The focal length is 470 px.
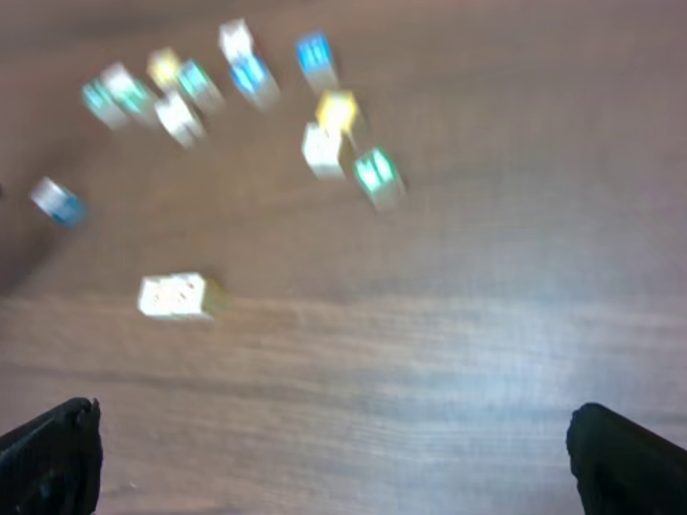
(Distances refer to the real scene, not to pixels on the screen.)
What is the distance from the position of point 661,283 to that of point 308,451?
0.28 meters

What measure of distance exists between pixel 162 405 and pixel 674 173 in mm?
446

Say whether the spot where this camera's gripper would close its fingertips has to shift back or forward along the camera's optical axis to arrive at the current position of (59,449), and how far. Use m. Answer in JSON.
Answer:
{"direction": "back", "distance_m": 0.019}

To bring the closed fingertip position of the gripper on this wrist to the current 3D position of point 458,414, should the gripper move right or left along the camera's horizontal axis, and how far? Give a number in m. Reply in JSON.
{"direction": "right", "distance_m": 0.079}

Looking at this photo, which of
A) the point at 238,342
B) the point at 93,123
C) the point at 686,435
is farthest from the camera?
the point at 93,123

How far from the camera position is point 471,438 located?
0.31 m

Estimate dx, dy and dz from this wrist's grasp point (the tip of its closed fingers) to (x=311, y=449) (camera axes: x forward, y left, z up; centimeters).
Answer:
(25.2, 2.5, -11.0)

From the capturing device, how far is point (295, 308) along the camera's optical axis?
394mm

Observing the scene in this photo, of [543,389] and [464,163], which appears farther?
[464,163]

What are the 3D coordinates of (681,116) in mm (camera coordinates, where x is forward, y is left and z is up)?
(344, -256, 106)

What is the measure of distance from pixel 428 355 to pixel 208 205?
26.7 centimetres

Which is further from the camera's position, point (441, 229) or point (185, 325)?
point (185, 325)

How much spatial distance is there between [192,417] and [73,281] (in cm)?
22.1

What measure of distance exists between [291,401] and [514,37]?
37.5 centimetres

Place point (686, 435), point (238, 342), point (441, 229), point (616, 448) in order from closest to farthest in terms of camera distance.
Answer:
point (616, 448), point (686, 435), point (441, 229), point (238, 342)

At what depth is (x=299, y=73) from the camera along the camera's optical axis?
49.3cm

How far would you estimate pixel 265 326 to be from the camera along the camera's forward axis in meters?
0.40

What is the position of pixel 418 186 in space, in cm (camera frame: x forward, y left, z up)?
(39.7, -6.4, 6.1)

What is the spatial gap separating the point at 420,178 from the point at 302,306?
0.489 ft

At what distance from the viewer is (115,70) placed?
61.0 cm

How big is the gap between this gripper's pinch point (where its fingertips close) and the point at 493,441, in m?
0.25

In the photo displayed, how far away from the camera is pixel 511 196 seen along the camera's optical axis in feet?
1.20

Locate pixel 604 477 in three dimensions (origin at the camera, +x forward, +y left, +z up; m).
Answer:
(0.086, -0.049, -0.041)

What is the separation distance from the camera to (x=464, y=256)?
36.1 centimetres

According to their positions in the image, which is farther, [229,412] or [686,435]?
[229,412]

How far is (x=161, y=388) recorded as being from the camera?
41.0 cm

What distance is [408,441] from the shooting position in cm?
32.7
